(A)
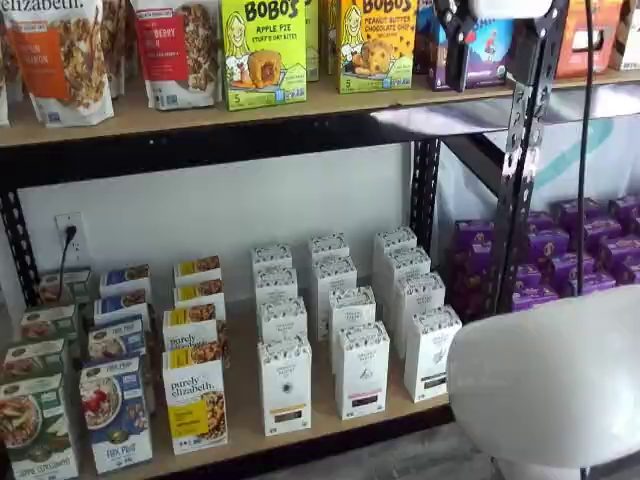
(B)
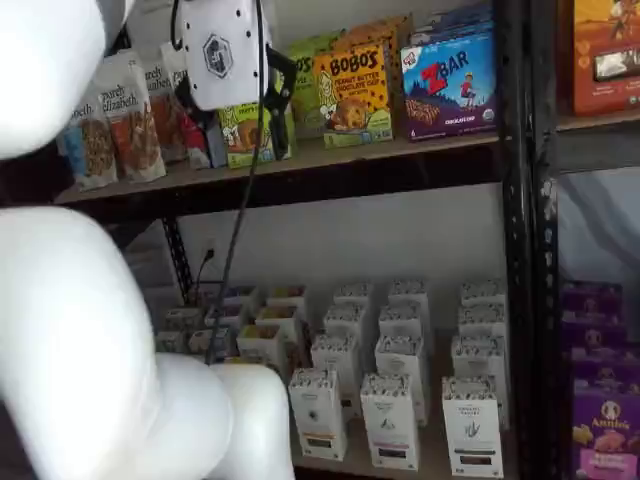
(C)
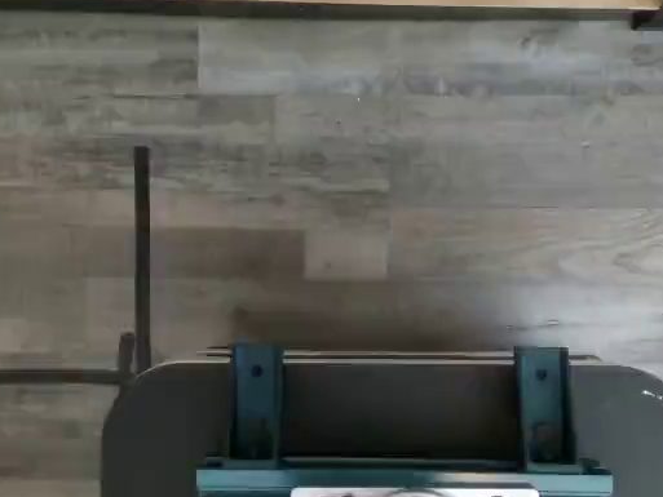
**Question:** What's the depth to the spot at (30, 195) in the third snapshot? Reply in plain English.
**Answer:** About 1.009 metres.

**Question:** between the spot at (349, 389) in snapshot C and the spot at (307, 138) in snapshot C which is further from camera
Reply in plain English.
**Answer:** The spot at (307, 138) in snapshot C is further away.

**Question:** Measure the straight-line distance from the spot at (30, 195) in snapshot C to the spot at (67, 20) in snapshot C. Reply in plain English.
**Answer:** My estimate is 0.230 metres.

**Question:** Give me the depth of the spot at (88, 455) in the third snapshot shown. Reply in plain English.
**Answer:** About 1.005 metres.

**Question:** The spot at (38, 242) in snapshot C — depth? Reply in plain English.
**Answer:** Maybe 1.009 metres.

